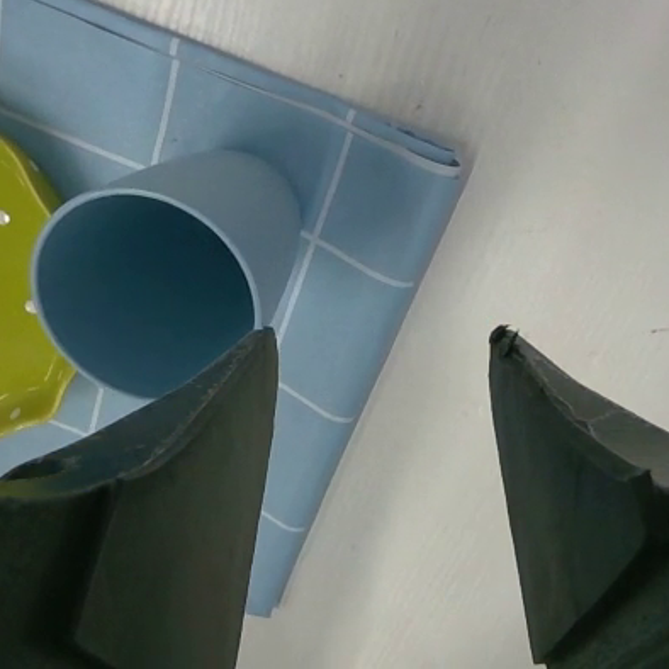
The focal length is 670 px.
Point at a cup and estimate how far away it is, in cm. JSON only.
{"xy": [162, 265], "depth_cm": 27.2}
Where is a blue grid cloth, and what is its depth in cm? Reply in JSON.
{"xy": [106, 95], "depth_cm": 29.5}
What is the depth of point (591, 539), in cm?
7.4
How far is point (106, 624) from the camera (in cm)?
6.3
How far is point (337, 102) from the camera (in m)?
0.284
